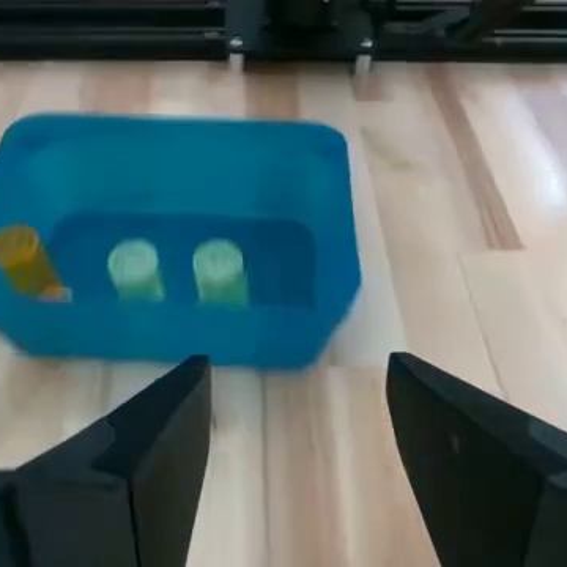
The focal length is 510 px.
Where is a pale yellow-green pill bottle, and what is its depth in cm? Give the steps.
Pixel: (218, 262)
Edge pixels: (194, 272), (244, 272)
Apparent size = 244 - 194 = 50 px
True size ≈ 2.2 cm
Distance = focal length * true size / apparent size = 510 * 2.2 / 50 = 22.4 cm
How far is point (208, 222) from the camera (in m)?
0.33
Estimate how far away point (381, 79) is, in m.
0.42
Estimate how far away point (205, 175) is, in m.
0.31
